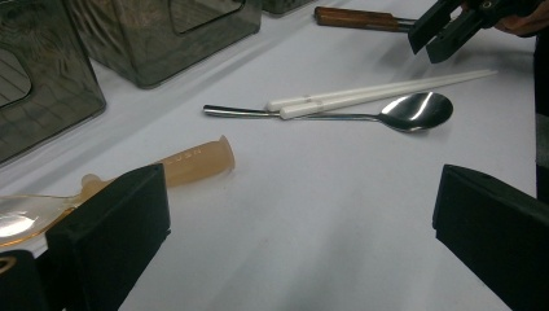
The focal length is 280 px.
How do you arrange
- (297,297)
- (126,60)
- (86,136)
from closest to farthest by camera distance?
(297,297)
(86,136)
(126,60)

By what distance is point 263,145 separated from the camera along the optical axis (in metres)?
0.19

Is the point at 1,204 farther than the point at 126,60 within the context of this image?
No

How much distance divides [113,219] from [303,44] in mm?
270

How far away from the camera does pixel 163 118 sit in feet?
0.65

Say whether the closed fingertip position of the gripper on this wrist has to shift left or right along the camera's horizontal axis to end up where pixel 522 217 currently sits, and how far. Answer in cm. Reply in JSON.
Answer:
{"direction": "right", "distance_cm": 4.3}

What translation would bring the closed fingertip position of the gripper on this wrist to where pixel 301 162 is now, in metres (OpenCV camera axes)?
(0.008, -0.003, 0.072)

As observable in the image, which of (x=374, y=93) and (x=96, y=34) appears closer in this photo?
(x=96, y=34)

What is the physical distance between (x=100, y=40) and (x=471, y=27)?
0.28 meters

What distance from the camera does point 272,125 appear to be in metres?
0.21

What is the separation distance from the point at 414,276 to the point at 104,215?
0.480 ft

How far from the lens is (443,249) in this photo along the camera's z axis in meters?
0.16

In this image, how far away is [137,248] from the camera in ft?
0.24

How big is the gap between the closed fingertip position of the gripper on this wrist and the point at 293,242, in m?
0.05

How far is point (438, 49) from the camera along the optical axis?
224 mm

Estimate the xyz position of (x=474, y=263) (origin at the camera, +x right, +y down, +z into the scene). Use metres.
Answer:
(0.051, 0.028, 0.071)

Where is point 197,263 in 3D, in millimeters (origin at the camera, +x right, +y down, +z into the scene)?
(-38, 53, 136)

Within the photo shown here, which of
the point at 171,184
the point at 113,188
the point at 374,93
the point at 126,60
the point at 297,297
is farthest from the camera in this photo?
the point at 374,93

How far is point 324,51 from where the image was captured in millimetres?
287

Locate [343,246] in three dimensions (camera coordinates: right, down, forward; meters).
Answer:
(0.037, 0.049, 0.151)

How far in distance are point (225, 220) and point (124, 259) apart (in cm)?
8.6

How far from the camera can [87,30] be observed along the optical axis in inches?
8.17

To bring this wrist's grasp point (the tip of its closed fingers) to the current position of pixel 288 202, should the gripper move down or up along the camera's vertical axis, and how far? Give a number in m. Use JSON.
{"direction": "down", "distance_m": 0.020}

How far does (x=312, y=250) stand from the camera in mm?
147
